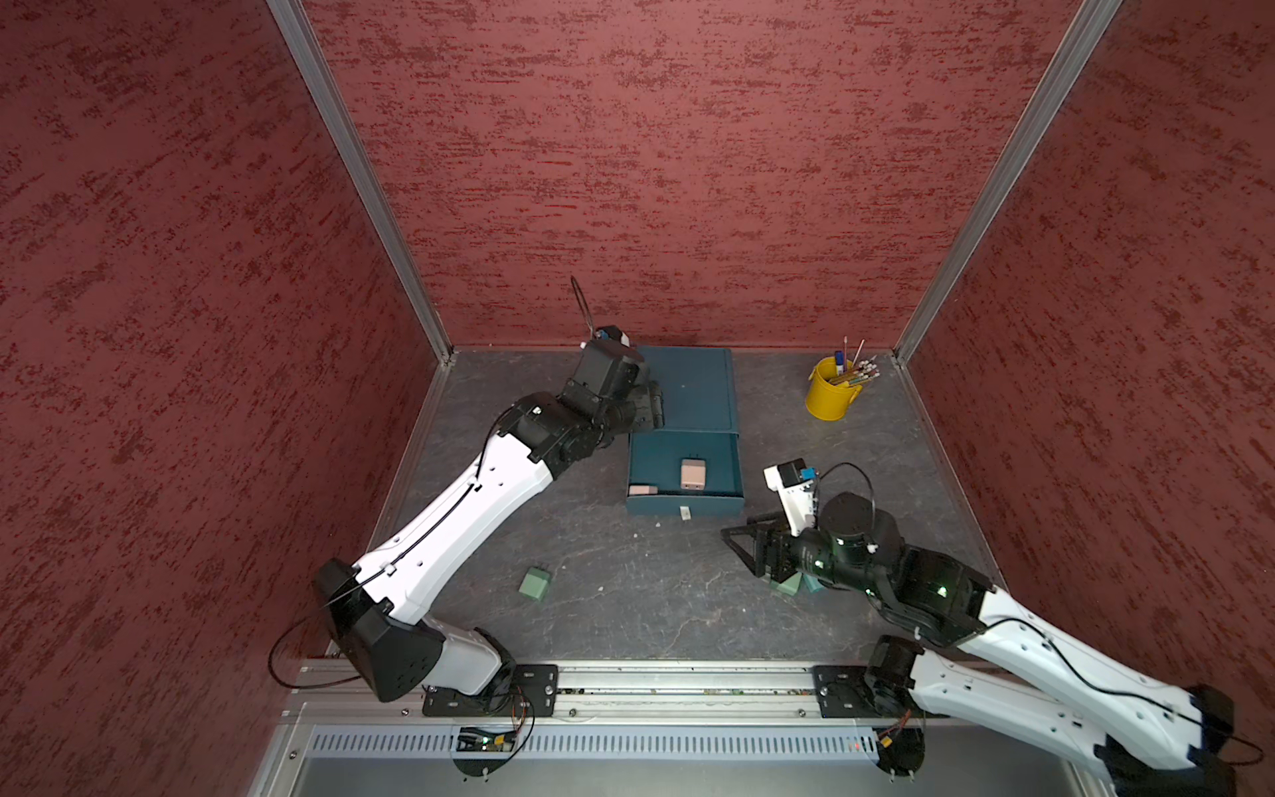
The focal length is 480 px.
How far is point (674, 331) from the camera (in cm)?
123.5
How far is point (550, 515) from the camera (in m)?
0.945
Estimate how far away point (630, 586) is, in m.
0.862
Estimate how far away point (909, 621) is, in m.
0.496
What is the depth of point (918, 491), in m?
0.993
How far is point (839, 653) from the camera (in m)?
0.799
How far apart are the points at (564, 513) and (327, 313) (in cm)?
55.1
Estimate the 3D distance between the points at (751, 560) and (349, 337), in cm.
80.3
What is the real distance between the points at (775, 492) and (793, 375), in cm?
62.6
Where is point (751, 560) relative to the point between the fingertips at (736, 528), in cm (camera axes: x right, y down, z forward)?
0.9, 2.5, -6.3
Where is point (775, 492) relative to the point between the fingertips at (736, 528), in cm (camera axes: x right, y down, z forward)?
3.9, -6.5, -6.8
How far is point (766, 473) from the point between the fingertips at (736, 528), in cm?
10.9
